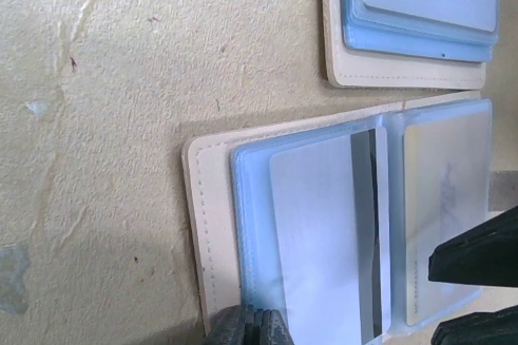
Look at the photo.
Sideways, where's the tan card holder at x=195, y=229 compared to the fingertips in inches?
0.7 in left.

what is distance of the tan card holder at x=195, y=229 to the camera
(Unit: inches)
5.3 in.

